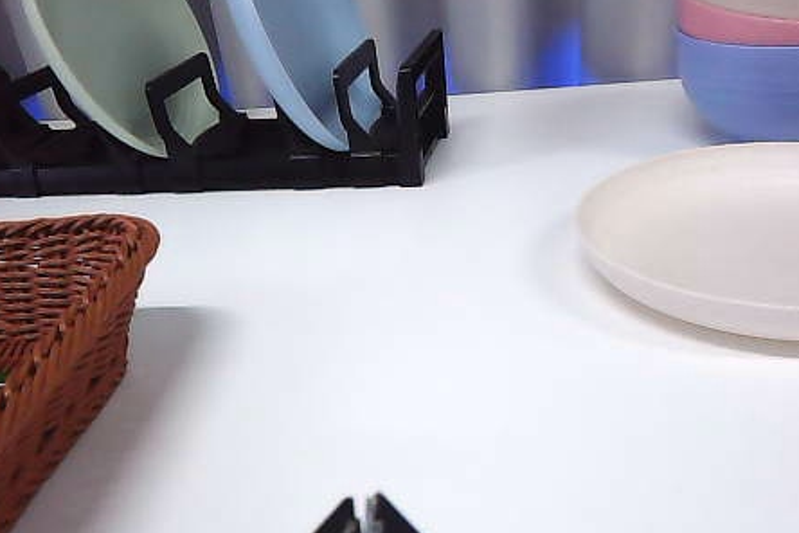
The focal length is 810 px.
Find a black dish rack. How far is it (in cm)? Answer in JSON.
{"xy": [13, 155], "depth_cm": 65.0}
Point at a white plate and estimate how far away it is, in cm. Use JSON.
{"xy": [780, 242], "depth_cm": 41.2}
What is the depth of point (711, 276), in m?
0.40
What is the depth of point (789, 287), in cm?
37.7
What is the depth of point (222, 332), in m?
0.42
